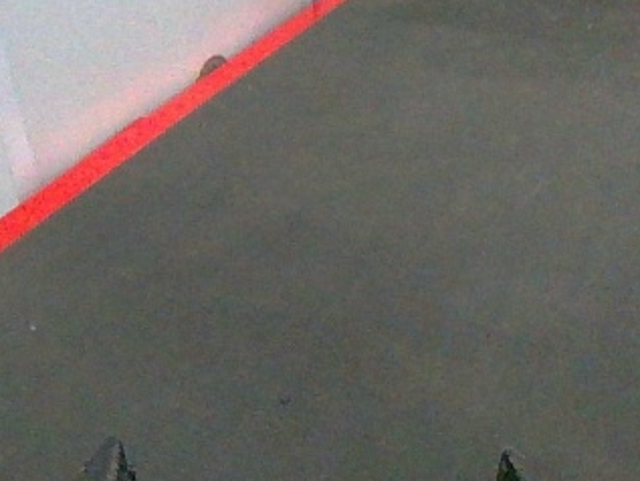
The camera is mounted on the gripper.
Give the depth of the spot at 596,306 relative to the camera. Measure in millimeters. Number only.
513
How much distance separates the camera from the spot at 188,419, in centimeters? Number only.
43.6
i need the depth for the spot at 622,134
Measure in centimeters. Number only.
72.4
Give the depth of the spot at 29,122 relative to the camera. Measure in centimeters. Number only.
68.4
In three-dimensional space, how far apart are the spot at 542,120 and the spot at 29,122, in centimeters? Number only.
45.8
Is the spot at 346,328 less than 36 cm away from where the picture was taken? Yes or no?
No.
